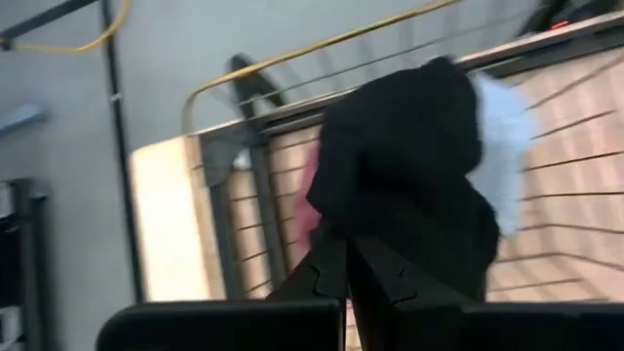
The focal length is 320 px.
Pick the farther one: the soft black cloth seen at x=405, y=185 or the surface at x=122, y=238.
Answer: the surface at x=122, y=238
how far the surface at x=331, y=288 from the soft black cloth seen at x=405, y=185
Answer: 64 mm
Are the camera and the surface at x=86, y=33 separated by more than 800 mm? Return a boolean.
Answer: true
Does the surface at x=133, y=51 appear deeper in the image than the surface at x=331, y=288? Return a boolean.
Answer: true
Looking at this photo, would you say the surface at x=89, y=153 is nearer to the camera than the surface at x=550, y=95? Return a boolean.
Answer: false
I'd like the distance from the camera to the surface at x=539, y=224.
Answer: 275 mm
